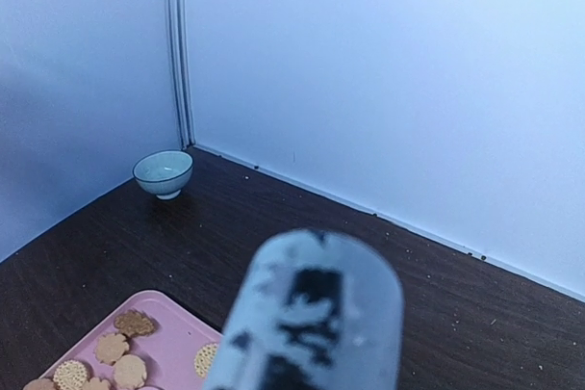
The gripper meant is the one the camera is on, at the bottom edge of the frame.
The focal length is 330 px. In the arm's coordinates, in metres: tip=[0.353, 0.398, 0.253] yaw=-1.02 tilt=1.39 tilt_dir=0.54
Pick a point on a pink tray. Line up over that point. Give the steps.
Pink tray: pixel (167, 351)
Going straight down, the gripper lands: below the picture
Error right in the picture ≈ -0.153 m
Error up in the picture ≈ 0.129 m
Picture right, in the arm's axes = (cos(yaw), sin(yaw)) = (cos(-1.02), sin(-1.02)) = (0.523, -0.852)
Picture up, in the arm's axes = (-sin(yaw), cos(yaw)) = (0.852, 0.523)
Move = error right · picture right + error up · picture up = -0.153 · (0.523, -0.852) + 0.129 · (0.852, 0.523) = (0.030, 0.198) m
New position = tip + move = (0.353, 0.398) + (0.030, 0.198) = (0.383, 0.596) m
Distance to move = √(0.030² + 0.198²) = 0.200 m
Lined up to begin with (within 0.02 m)? 0.200 ≥ 0.02, so no
